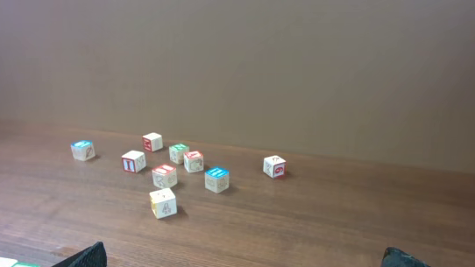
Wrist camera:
**9 centimetres wide hole, the cream cube @ 274,163 pass or not**
Yep

**How wide should I open the fingers to get around the cat cube @ 134,163?**
Roughly 4.1 centimetres

**How far does the blue-faced cube @ 81,147 lie from the point of view of this shot?**
Roughly 56.2 centimetres

**Between the blue-faced cube @ 81,147 and the cream cube @ 274,163, what's the distance?**
Roughly 38.2 centimetres

